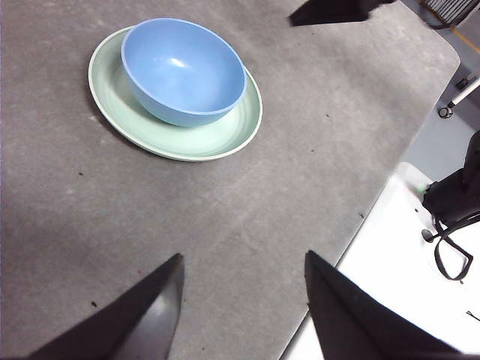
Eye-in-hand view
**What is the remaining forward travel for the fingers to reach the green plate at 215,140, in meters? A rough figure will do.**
Approximately 0.29 meters

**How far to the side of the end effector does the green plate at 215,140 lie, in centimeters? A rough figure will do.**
4 centimeters left

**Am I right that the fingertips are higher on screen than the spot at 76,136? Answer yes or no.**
No

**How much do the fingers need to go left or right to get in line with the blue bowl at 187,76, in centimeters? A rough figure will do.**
7 centimeters left

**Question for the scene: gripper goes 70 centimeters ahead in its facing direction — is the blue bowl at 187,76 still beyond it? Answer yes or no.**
No

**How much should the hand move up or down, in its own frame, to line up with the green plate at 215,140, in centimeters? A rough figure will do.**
3 centimeters down

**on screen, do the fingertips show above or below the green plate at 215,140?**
Below

